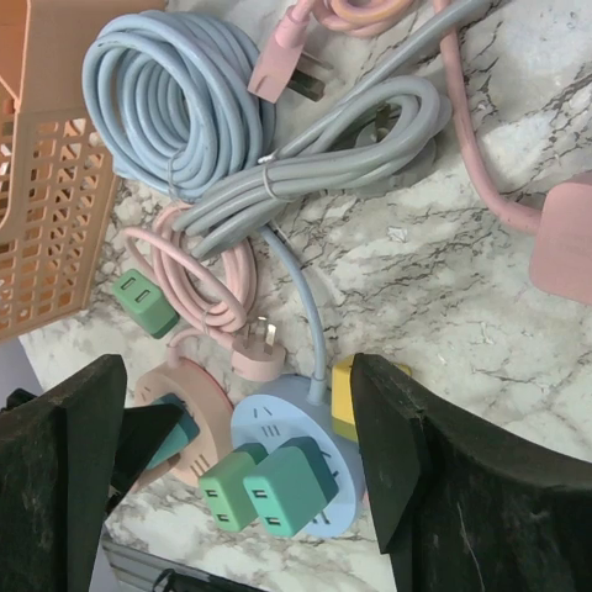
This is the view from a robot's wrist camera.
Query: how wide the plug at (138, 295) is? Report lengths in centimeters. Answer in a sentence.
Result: Edge to edge, the plug at (138, 295) spans 3.0 centimeters.
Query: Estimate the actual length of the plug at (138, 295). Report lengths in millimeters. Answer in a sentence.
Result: In real life, the plug at (138, 295) is about 56 millimeters long.
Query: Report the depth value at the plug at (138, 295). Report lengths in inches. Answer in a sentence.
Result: Seen from the camera, the plug at (138, 295) lies at a depth of 15.9 inches.
